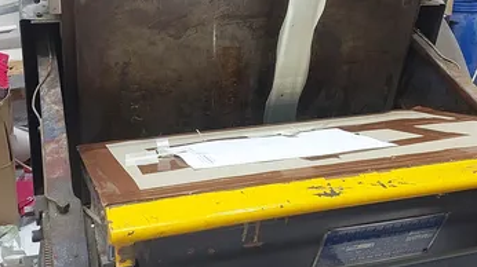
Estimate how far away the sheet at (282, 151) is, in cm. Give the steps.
Edges: (174, 157), (373, 137)
Physical size ≈ 31.5 cm
Size in pixels = √((373 - 174)² + (157 - 137)²) = 200 px
Focal length ≈ 660 px
Depth = focal length · physical size / size in pixels = 660 · 31.5 / 200 = 104.0 cm
